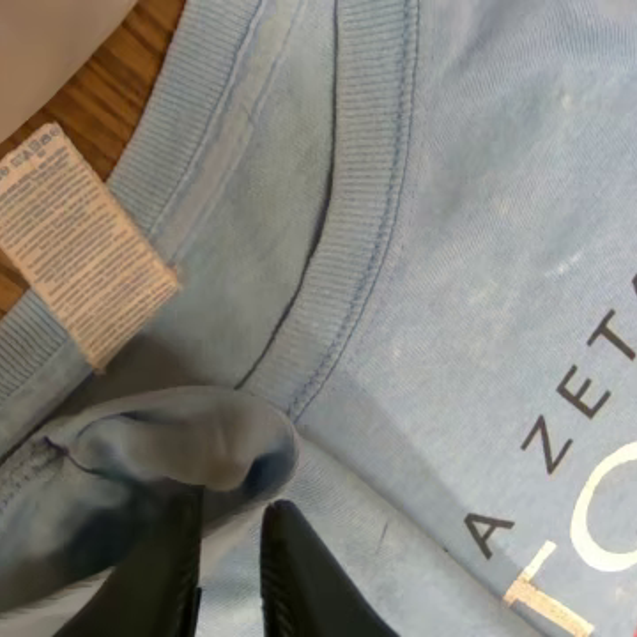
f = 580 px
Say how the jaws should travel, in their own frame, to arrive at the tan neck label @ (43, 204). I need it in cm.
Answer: Left 4.2 cm / up 3.9 cm / forward 5.5 cm.
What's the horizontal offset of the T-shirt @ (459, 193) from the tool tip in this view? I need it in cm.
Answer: Right 5.5 cm.
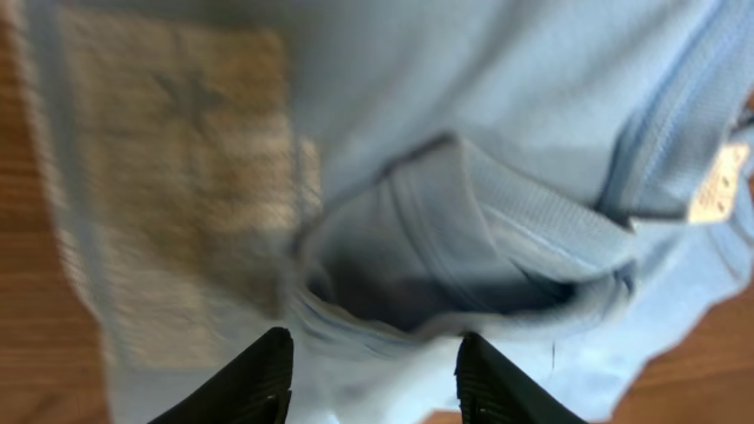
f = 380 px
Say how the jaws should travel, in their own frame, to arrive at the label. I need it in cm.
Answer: Right 11.1 cm / up 2.1 cm / forward 4.3 cm.
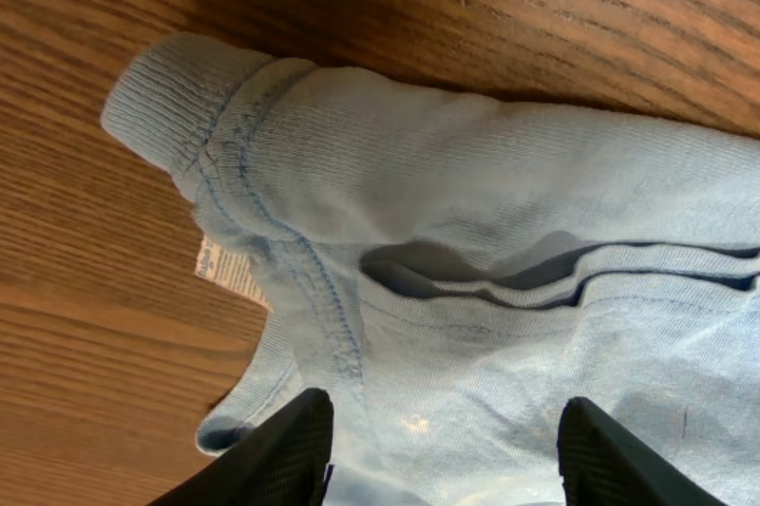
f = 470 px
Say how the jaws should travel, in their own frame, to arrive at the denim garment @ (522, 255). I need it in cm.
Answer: Right 2.1 cm / up 1.5 cm / forward 4.2 cm.
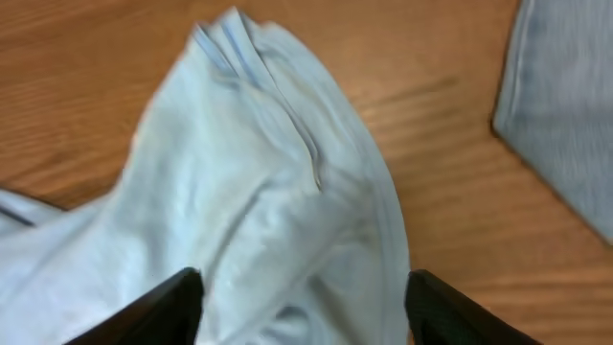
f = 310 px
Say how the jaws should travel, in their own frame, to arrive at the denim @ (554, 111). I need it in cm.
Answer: Right 13.4 cm / up 3.2 cm / forward 9.3 cm.
